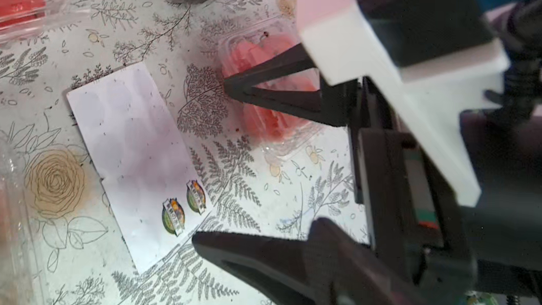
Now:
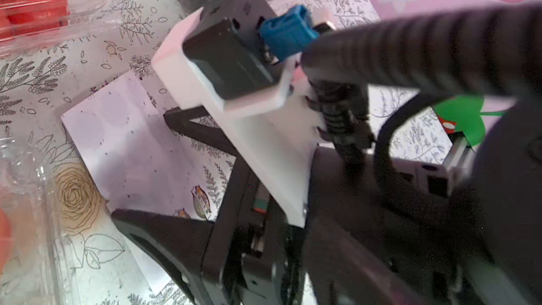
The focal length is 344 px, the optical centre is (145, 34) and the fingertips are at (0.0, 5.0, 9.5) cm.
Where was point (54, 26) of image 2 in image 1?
[27, 19]
